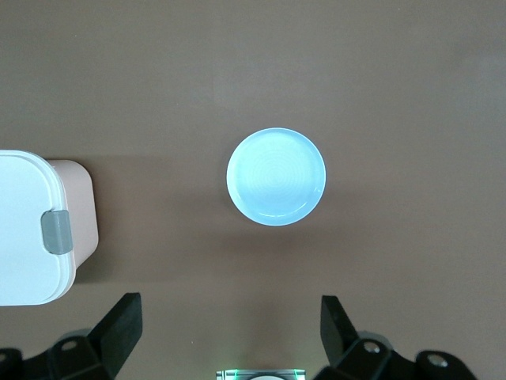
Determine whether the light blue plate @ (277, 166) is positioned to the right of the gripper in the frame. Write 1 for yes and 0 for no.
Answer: 1
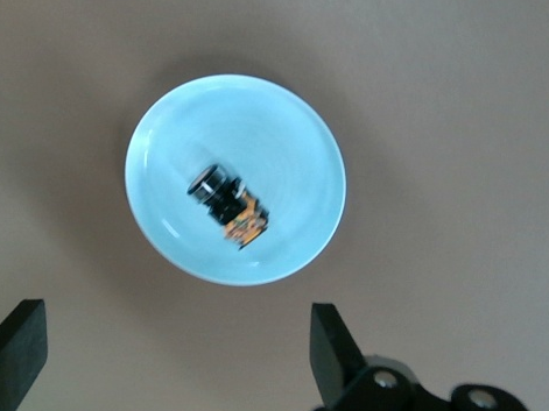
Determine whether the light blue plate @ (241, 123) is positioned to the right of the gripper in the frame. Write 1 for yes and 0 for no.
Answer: 1
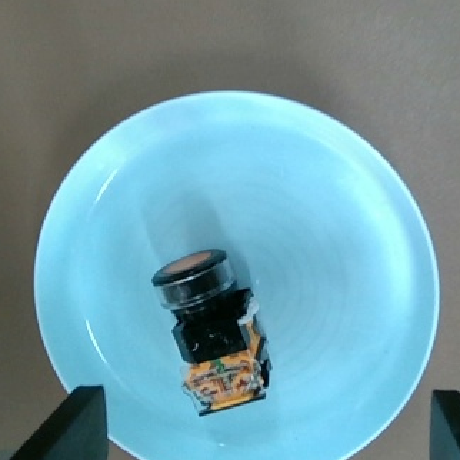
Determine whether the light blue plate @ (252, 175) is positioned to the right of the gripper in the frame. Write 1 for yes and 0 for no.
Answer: 0
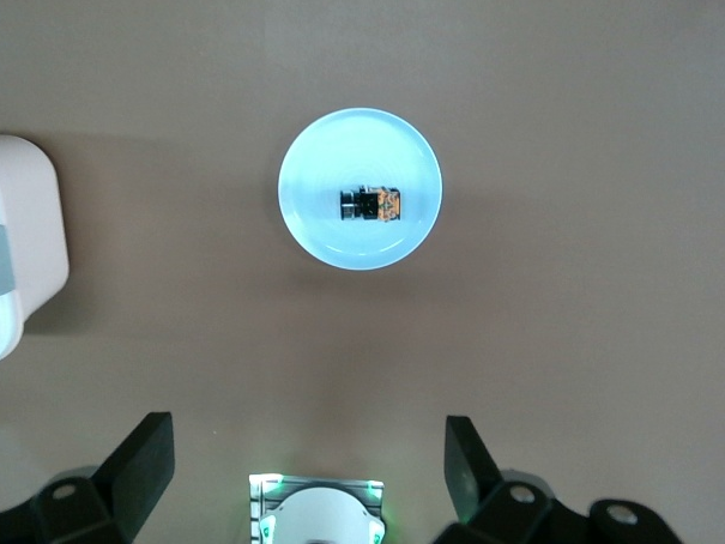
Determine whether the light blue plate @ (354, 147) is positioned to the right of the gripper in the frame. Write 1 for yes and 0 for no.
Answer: 1
